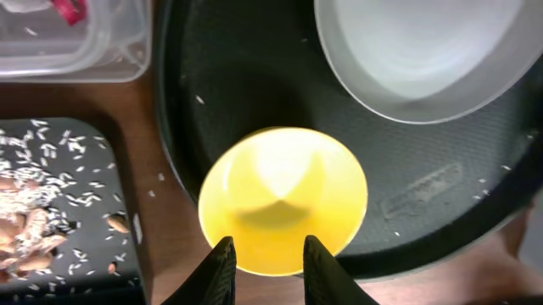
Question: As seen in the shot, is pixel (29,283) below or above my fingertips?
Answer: Below

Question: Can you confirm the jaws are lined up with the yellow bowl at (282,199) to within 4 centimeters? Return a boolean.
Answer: False

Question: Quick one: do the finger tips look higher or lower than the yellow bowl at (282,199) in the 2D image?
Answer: Lower

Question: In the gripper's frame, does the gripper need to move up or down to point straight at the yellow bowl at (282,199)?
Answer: Down

